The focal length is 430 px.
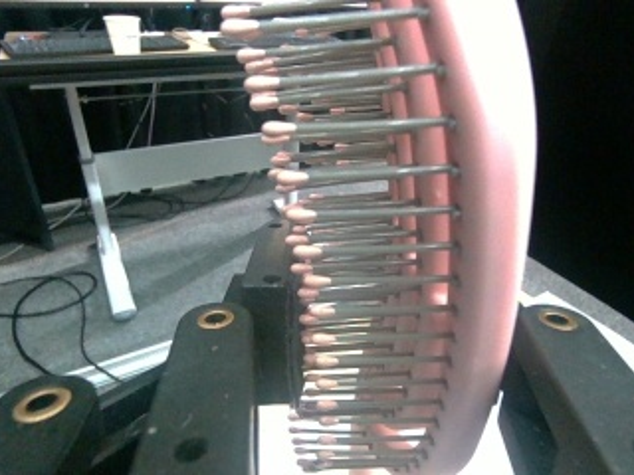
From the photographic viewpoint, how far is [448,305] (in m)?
0.069

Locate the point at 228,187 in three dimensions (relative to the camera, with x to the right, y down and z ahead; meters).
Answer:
(-0.433, -0.249, 2.129)

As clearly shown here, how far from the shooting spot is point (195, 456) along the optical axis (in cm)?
5.1

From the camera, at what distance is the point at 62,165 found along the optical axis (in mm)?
1717

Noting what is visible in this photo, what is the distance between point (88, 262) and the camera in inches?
61.56

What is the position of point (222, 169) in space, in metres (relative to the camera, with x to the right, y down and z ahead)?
(-0.361, -0.263, 1.661)

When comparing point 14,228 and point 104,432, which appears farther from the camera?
point 14,228

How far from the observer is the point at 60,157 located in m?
1.698

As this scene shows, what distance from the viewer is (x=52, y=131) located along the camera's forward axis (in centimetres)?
163.2

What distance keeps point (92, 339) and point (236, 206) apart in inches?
34.81

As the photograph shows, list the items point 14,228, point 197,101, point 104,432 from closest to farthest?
point 104,432 < point 14,228 < point 197,101

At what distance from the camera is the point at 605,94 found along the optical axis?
102.0 cm

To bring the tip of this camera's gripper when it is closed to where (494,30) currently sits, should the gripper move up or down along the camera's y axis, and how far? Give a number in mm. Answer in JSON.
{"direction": "up", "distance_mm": 35}

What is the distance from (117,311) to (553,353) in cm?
142.9

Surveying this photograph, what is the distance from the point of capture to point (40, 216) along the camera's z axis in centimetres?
136.7

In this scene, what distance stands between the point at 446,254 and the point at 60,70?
0.915 m

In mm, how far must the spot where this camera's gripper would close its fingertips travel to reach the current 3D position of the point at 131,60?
878

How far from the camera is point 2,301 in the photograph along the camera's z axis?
4.498 feet

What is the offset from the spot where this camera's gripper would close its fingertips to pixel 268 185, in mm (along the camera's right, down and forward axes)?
(-254, -272, 2065)

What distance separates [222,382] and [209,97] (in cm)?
181.6

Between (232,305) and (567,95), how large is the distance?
128.8cm

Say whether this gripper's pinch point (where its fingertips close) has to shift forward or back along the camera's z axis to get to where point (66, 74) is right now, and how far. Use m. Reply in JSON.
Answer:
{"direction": "forward", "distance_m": 0.673}

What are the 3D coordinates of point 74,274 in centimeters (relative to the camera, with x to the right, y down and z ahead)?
(-84.7, 12.8, 150.3)

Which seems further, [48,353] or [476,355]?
[48,353]

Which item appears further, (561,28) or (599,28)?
(561,28)

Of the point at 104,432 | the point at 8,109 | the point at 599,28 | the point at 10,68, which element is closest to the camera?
the point at 104,432

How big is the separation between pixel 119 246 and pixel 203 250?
0.320m
